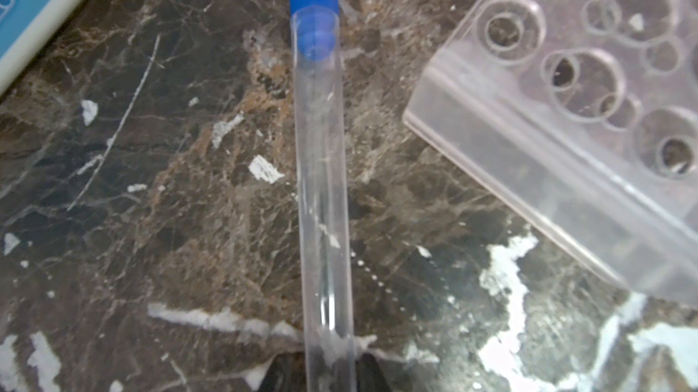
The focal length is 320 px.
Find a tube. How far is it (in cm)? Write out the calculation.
Position in the image: (325, 262)
Endpoints: (299, 225), (348, 223)
Size in pixels = √((348 - 299)² + (225 - 223)²) = 49 px
Actual size ≈ 1.5 cm
Distance from the camera = focal length · actual size / size in pixels = 320 · 1.5 / 49 = 9.8 cm
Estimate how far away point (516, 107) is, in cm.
6.6
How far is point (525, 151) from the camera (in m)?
0.07
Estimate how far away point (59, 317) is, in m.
0.11
